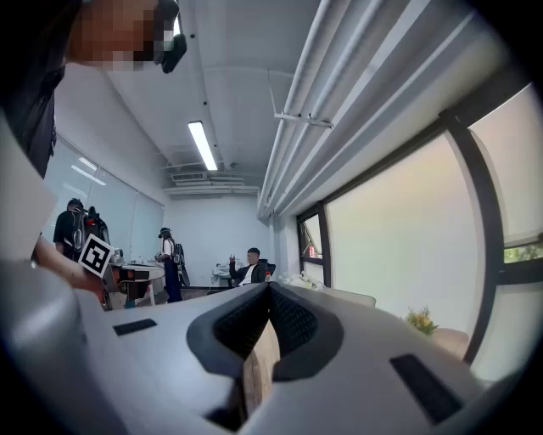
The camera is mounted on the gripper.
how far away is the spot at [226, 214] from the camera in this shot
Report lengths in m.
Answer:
3.30
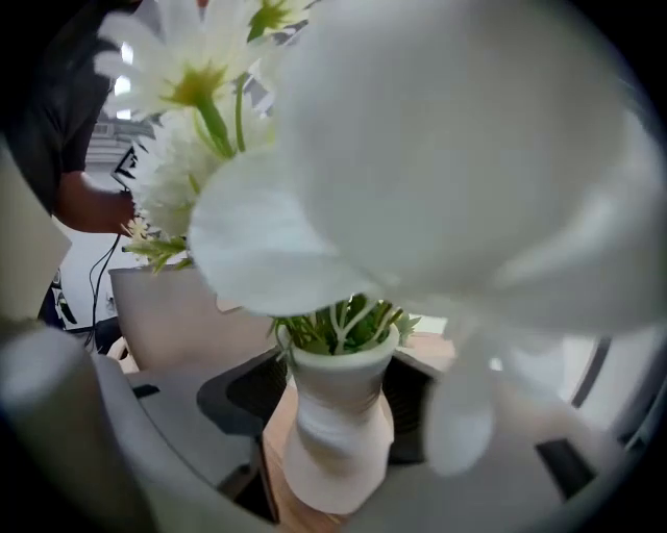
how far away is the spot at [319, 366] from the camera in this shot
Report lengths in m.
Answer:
0.07
